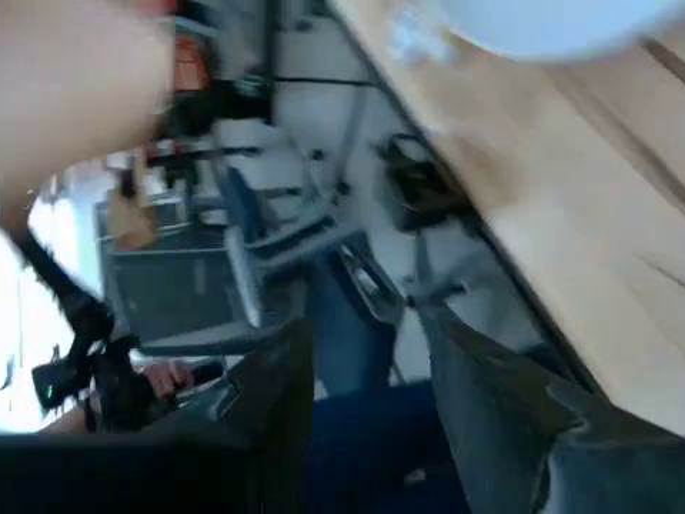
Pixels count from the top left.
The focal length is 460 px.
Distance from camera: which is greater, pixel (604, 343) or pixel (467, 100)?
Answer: Pixel (467, 100).
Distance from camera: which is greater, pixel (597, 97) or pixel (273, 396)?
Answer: Pixel (597, 97).
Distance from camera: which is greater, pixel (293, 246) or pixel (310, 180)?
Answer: Pixel (310, 180).
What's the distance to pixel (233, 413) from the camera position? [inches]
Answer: Approx. 2.4 inches.
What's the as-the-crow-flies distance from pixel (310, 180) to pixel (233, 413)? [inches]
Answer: Approx. 101.1 inches.
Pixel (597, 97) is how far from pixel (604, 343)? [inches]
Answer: Approx. 4.7 inches.
